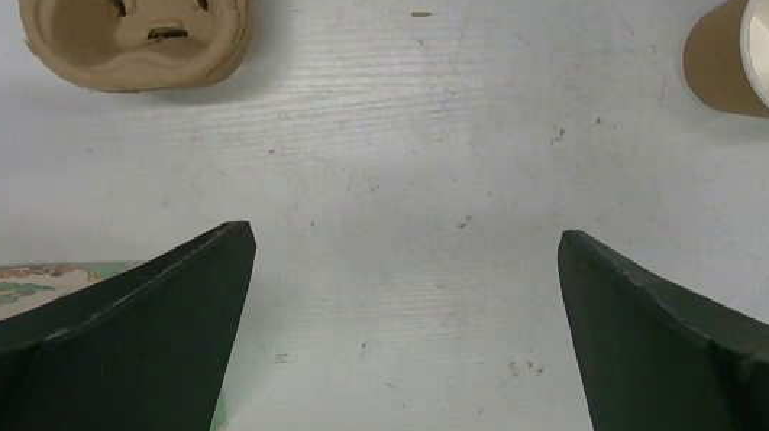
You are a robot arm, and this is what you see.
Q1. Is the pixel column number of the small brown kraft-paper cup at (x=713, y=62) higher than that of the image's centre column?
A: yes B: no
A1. A: yes

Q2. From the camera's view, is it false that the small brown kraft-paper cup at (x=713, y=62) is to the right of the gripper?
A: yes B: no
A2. B: no

